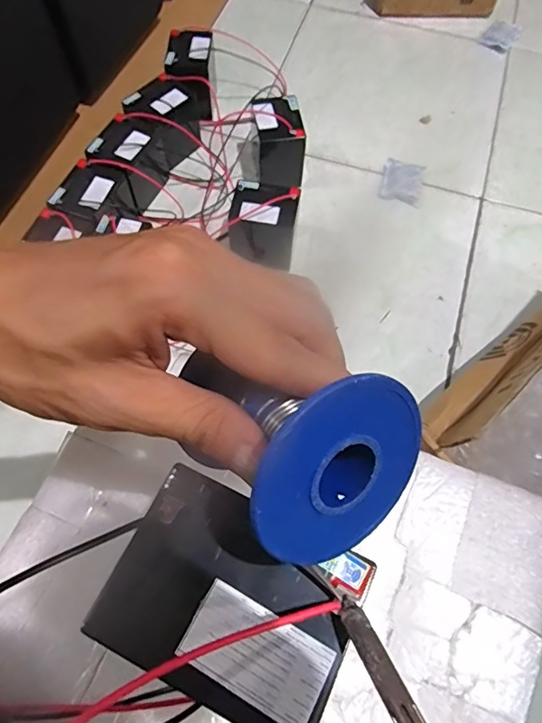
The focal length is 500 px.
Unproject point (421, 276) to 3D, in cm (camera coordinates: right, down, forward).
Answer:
(21.9, -12.4, 73.0)

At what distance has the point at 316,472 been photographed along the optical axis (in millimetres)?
146

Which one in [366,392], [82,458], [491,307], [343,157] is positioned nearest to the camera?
[366,392]

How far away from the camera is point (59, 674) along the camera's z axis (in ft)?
0.837

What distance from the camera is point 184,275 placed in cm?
14.4

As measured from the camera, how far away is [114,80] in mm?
874

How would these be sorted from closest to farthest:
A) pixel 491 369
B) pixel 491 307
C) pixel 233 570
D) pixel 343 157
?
pixel 233 570 → pixel 491 369 → pixel 491 307 → pixel 343 157

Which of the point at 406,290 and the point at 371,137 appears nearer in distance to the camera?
the point at 406,290

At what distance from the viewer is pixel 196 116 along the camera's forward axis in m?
0.823

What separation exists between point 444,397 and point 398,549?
1.055 ft

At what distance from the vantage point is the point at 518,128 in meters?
0.851

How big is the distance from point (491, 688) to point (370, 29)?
3.509 feet

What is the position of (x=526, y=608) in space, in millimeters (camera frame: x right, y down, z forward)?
(137, 132, 269)

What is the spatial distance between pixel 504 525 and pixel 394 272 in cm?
50.4

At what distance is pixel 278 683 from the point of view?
6.87 inches

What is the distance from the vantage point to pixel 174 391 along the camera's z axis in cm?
16.1

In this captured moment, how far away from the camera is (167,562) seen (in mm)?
190

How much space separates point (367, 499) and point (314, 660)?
6.5 cm

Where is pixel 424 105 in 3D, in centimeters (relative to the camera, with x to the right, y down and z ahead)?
(26.9, -44.8, 87.9)

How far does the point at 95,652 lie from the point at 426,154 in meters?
0.834

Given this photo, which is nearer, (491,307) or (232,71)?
(491,307)

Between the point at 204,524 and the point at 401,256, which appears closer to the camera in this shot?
the point at 204,524

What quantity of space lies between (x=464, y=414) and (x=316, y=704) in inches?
17.08
